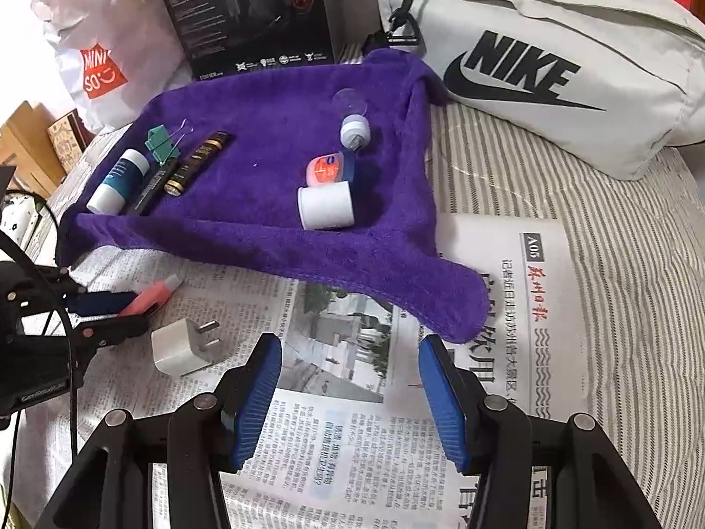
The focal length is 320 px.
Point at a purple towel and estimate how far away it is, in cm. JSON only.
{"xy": [390, 266], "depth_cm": 15.9}
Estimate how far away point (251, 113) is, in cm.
30.0
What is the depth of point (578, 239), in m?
0.184
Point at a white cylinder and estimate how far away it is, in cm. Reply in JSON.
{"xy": [325, 206], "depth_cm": 18.6}
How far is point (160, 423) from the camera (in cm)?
6.9
